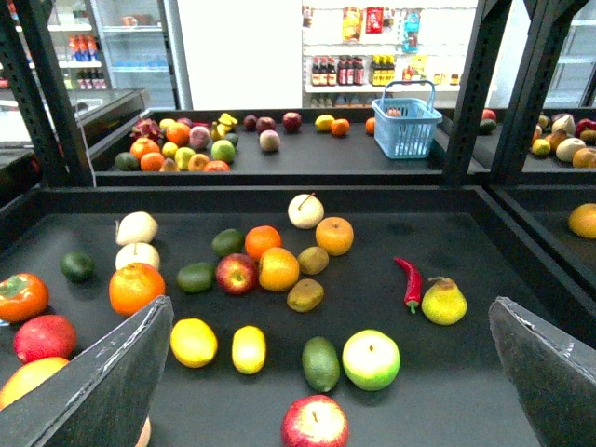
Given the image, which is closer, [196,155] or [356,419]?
[356,419]

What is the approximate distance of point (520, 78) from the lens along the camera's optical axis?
930 mm

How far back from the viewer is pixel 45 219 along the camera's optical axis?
990 millimetres

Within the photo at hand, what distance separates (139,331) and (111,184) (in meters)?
1.122

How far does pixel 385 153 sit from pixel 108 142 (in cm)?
105.2

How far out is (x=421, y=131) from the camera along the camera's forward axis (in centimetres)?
141.6

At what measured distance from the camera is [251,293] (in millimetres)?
732

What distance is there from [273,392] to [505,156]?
2.910 feet

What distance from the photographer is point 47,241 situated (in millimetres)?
900

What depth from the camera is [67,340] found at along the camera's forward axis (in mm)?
582

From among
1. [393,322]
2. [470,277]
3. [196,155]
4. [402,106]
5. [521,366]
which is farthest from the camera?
[402,106]

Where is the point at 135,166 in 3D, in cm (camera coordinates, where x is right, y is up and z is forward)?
(-54.4, 20.7, 123.6)

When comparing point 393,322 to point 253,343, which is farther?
point 393,322

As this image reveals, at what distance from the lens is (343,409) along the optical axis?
52.6 centimetres

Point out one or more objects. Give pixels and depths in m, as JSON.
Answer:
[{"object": "green apple", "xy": [371, 359], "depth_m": 0.529}, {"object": "red apple", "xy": [315, 425], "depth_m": 0.441}, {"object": "oblong yellow lemon", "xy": [248, 349], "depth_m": 0.560}, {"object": "avocado", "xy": [320, 363], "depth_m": 0.539}, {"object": "rounder yellow fruit", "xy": [194, 342], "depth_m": 0.565}, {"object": "red chili", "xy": [413, 286], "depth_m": 0.726}]

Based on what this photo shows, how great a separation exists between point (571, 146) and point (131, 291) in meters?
1.494

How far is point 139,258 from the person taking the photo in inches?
28.79

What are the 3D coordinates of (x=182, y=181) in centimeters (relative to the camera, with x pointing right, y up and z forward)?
(-33.3, 13.6, 107.2)
